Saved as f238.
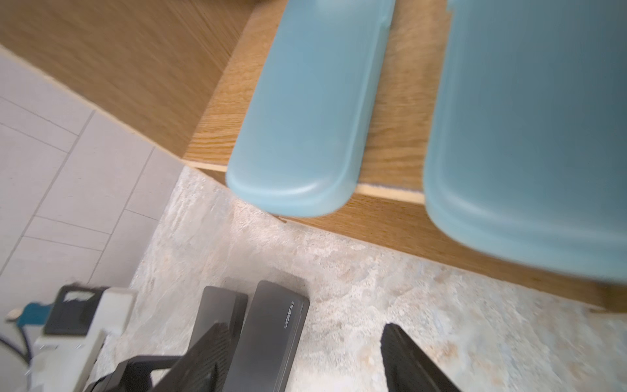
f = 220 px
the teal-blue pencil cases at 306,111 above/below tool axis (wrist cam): 8 centimeters up
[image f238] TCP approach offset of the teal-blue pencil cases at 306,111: 6 centimeters
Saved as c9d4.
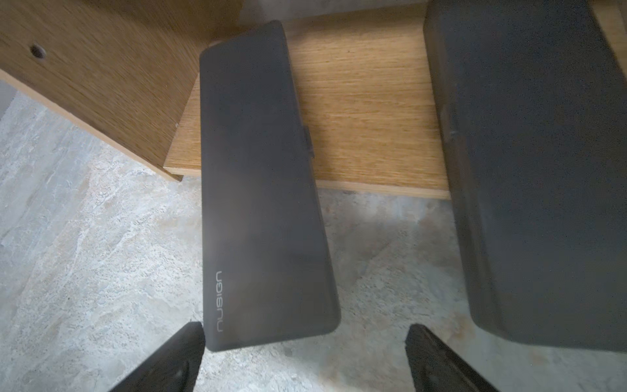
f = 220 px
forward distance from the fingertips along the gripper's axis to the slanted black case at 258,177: 6 centimeters
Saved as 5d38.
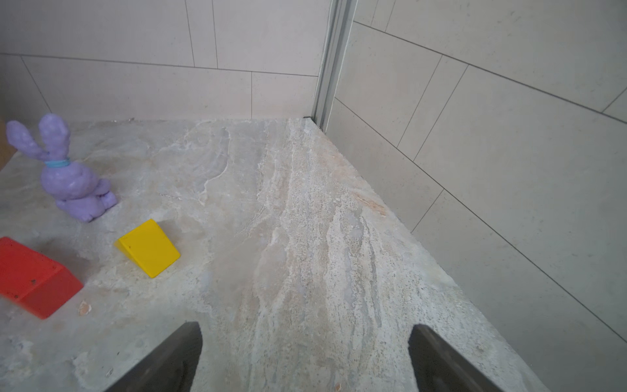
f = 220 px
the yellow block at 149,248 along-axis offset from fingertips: 10 centimeters
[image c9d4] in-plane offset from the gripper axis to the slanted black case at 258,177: 3 centimeters to the left, then 4 centimeters up
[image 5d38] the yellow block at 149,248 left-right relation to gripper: left
